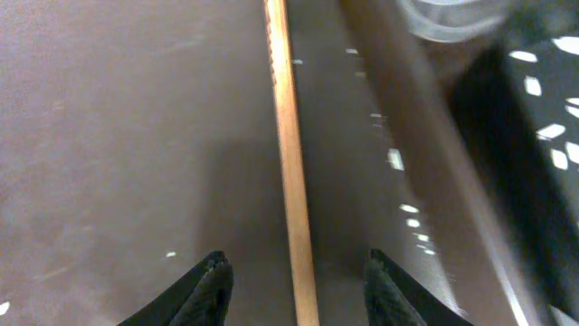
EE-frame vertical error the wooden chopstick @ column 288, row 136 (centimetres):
4 up
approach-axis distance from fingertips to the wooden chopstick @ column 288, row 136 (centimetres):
3
